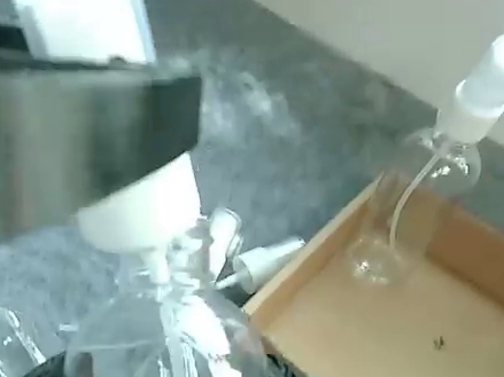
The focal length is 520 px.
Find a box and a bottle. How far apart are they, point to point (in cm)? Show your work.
Box: at (424, 362), depth: about 28.1 cm
Bottle: at (434, 167), depth: about 24.5 cm
Offset across the image: about 9.9 cm
Depth offset = 28.1 - 24.5 = 3.6 cm
Straight-line distance = sqrt(offset across the image^2 + depth offset^2) = sqrt(9.9^2 + 3.6^2) = 10.5 cm
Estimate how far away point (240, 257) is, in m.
0.286
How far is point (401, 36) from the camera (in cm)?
42.1
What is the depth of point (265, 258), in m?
0.287
